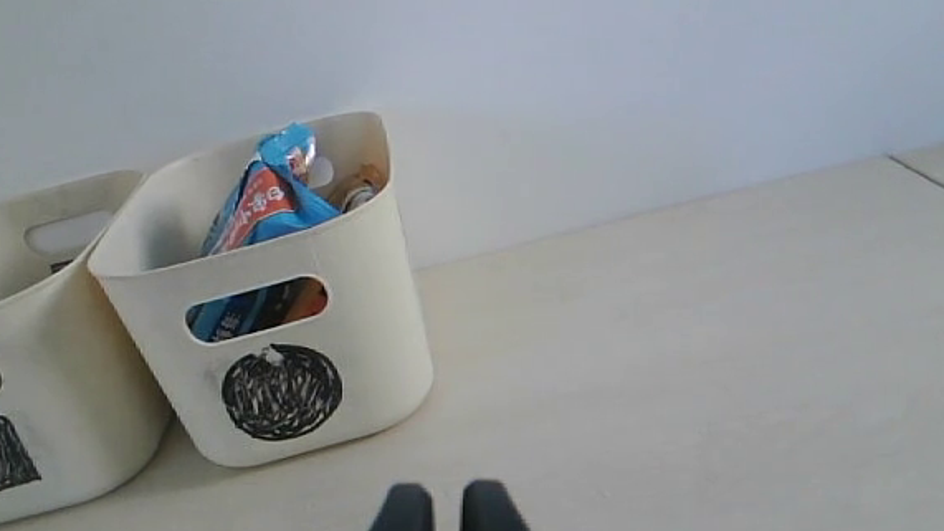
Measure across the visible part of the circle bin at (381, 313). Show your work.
Real size ≈ 15.6 cm
Edges: (132, 334), (407, 259)
Apparent size = √((407 − 132)² + (334 − 259)²) = 285 px
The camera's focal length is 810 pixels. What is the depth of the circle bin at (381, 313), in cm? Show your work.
Depth = focal length × real size ÷ apparent size = 810 × 15.6 ÷ 285 = 44.3 cm
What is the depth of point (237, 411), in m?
0.468
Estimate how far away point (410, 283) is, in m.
0.493
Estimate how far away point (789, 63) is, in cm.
62.9
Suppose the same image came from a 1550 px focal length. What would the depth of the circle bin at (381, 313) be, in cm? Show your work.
Depth = focal length × real size ÷ apparent size = 1550 × 15.6 ÷ 285 = 84.8 cm
